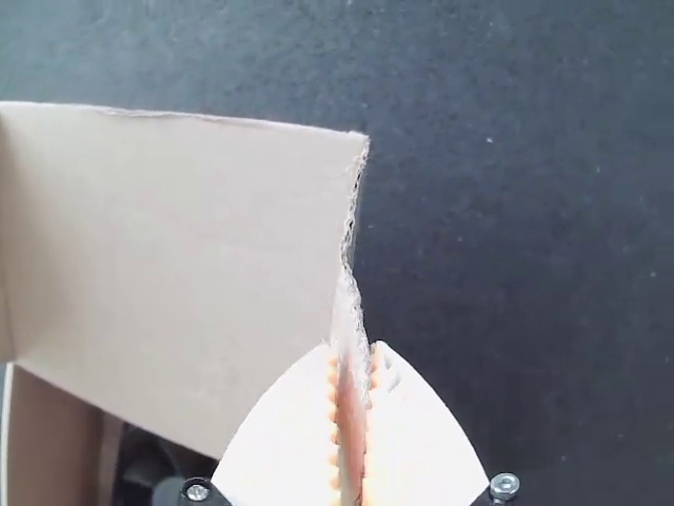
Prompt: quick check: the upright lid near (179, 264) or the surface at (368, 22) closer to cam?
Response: The upright lid near (179, 264)

